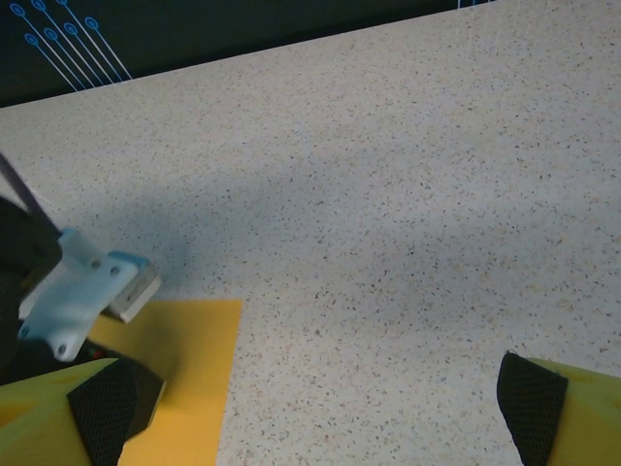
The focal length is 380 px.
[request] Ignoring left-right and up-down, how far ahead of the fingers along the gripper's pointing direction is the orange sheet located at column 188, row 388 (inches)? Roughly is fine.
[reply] Approx. 6 in.
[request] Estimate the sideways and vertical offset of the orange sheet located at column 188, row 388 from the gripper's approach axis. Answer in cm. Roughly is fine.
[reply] Go 10 cm to the left and 18 cm down.
